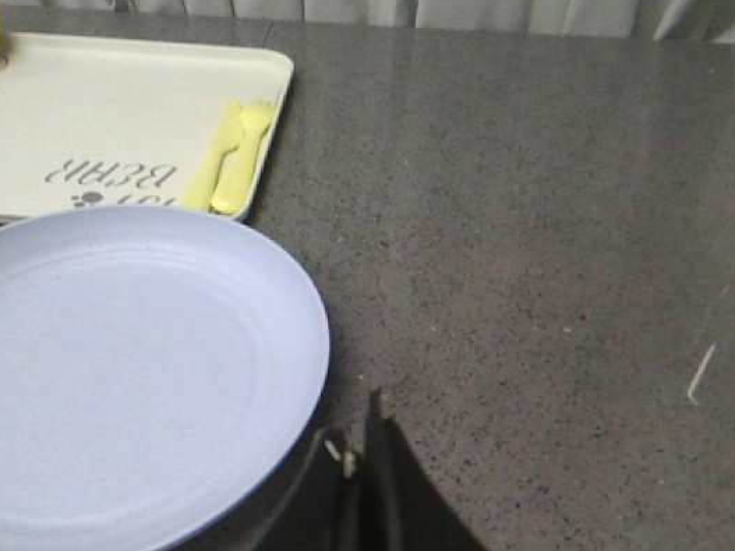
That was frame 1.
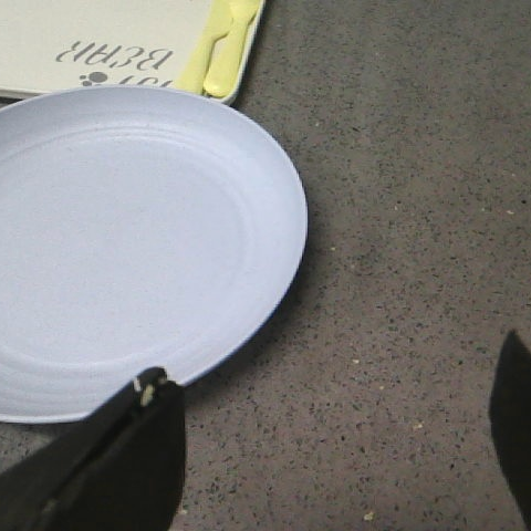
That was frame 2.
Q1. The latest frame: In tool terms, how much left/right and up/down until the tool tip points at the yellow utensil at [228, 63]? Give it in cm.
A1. Left: 7.8 centimeters; up: 5.9 centimeters

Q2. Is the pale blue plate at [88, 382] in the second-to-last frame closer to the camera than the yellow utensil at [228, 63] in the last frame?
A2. Yes

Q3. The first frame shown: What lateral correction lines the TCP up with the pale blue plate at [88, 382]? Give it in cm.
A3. Left: 13.3 centimeters

